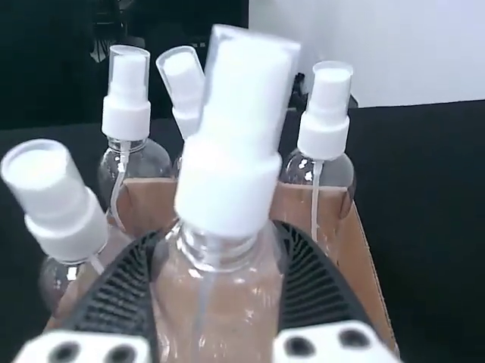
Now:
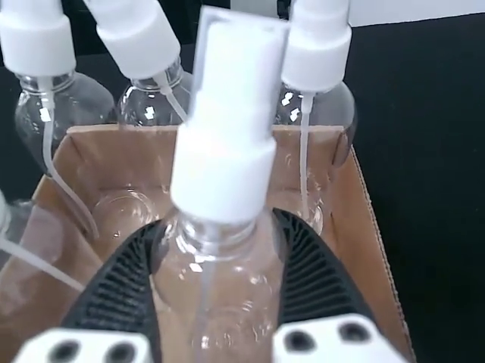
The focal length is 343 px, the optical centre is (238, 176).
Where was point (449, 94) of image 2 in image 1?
[441, 167]
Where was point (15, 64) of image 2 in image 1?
[108, 131]
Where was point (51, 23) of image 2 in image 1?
[138, 106]
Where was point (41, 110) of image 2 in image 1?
[118, 164]
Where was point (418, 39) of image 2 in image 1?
[414, 121]
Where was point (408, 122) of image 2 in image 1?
[405, 190]
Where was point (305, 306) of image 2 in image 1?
on the gripper
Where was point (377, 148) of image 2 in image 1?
[378, 210]
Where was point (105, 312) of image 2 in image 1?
on the gripper
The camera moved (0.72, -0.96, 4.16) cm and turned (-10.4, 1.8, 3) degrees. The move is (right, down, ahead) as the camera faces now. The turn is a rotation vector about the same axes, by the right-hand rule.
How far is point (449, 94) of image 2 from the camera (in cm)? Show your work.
Match in image 1: (441, 167)
Lens distortion: small
With the camera's turn undone = (441, 167) rotated by (10.4, -1.8, -3) degrees = (429, 94)
Parallax in x = 429 − 449 = -20 px
Pixels from centre = 429 − 238 = 191 px
Depth = (focal length × move right − pixels from centre × move ahead) ÷ parallax = (343 × 0.72 − 191 × 4.16) ÷ (-20) = (246.96 − 794.56) ÷ (-20) = -547.6 ÷ (-20) = 27.4 cm
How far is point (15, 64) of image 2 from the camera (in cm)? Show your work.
Match in image 1: (108, 131)
Lens distortion: small
With the camera's turn undone = (108, 131) rotated by (10.4, -1.8, -3) degrees = (86, 72)
Parallax in x = 86 − 15 = 71 px
Pixels from centre = 86 − 238 = -152 px
Depth = (focal length × move right − pixels from centre × move ahead) ÷ parallax = (343 × 0.72 − (-152) × 4.16) ÷ 71 = (246.96 − (-632.32)) ÷ 71 = 879.28 ÷ 71 = 12.4 cm
